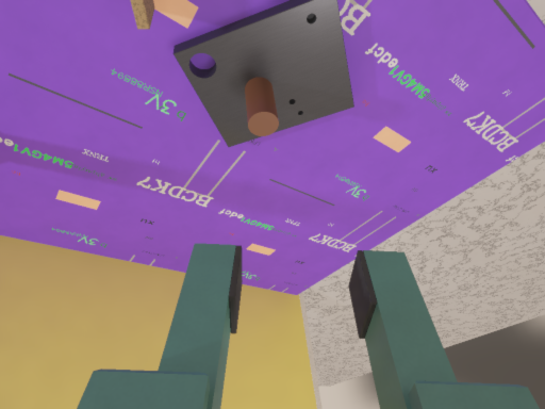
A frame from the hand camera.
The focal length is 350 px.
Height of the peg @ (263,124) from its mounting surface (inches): 2.5
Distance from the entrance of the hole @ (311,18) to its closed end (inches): 0.4
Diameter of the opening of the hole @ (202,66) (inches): 1.2
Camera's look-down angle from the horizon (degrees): 38
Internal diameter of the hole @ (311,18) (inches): 0.4
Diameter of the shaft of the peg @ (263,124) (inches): 1.3
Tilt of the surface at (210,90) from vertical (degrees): 90
